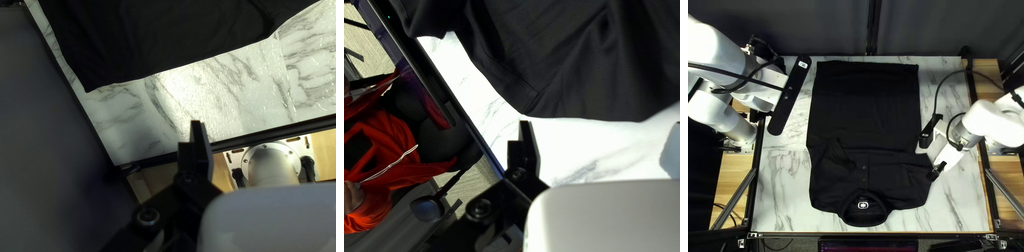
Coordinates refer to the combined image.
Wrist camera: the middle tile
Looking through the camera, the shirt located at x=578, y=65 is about 25 cm away.
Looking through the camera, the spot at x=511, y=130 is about 33 cm away.
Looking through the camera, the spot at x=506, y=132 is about 34 cm away.
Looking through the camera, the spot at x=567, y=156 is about 31 cm away.
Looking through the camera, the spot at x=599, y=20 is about 22 cm away.
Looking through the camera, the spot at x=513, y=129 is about 33 cm away.
